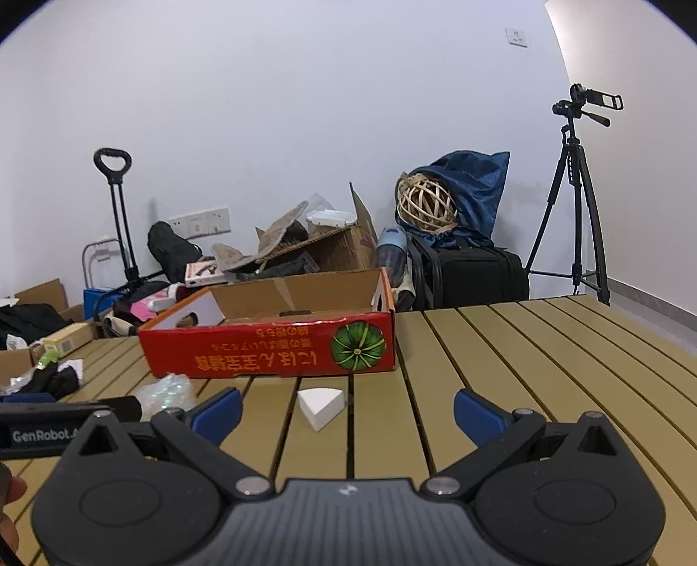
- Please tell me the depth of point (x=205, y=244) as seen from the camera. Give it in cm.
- About 108.9 cm.
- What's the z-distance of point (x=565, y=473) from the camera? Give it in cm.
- About 5.2 cm.
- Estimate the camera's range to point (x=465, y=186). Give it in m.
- About 0.831 m.
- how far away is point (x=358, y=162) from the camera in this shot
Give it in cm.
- About 101.0 cm.
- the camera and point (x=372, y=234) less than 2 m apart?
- Yes.
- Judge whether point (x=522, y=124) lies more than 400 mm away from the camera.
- Yes.
